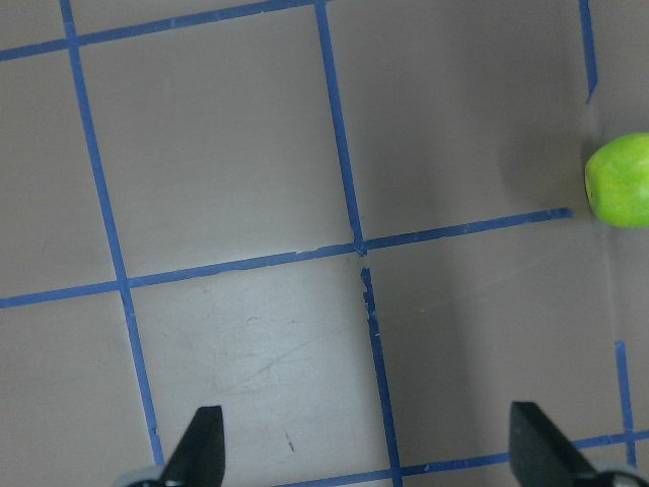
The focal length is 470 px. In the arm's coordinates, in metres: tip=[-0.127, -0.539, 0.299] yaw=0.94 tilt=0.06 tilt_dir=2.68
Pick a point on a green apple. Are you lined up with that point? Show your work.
Green apple: pixel (619, 167)
Where the gripper would land: (345, 287)
Gap right in the image ≈ 0.233 m
Gap up in the image ≈ 0.106 m
Image right, in the arm's axes = (cos(yaw), sin(yaw)) = (cos(0.94), sin(0.94)) = (0.590, 0.808)
Image up, in the arm's axes = (-sin(yaw), cos(yaw)) = (-0.808, 0.590)
Move = gap right × image right + gap up × image up = 0.233 × (0.590, 0.808) + 0.106 × (-0.808, 0.590) = (0.052, 0.251) m
Goal = tip + move = (-0.127, -0.539) + (0.052, 0.251) = (-0.075, -0.288) m
Length of the move = √(0.052² + 0.251²) = 0.256 m
Lined up (within 0.02 m)? 0.256 ≥ 0.02, so no
